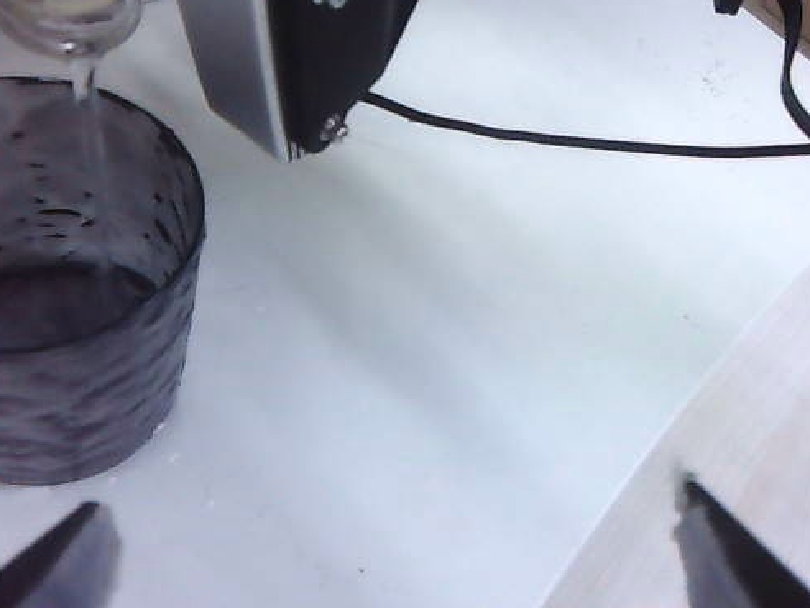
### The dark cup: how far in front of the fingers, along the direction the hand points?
153 mm

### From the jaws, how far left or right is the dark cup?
131 mm to the left

